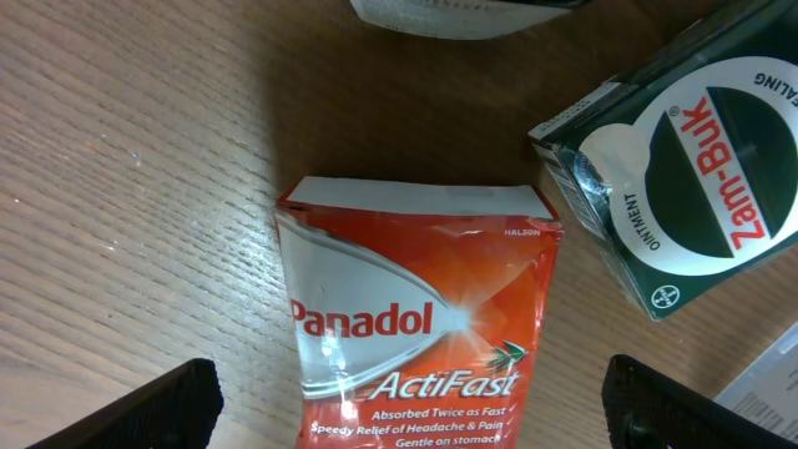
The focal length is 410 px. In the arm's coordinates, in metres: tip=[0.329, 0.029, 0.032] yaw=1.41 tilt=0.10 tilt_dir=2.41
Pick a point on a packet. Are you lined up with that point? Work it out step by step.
Packet: pixel (419, 261)
Where the gripper would land: (397, 345)
Offset right in the picture ~ 0.004 m
Offset up in the picture ~ 0.023 m
Picture right, in the arm's axes = (cos(yaw), sin(yaw)) = (cos(1.41), sin(1.41)) = (0.160, 0.987)
Picture up, in the arm's axes = (-sin(yaw), cos(yaw)) = (-0.987, 0.160)
Move = offset right * picture right + offset up * picture up = 0.004 * (0.160, 0.987) + 0.023 * (-0.987, 0.160) = (-0.022, 0.008) m
Goal = tip + move = (0.329, 0.029) + (-0.022, 0.008) = (0.307, 0.037) m
Length of the move = sqrt((-0.022)**2 + 0.008**2) = 0.023 m
Lined up (within 0.02 m)? 0.023 >= 0.02, so no
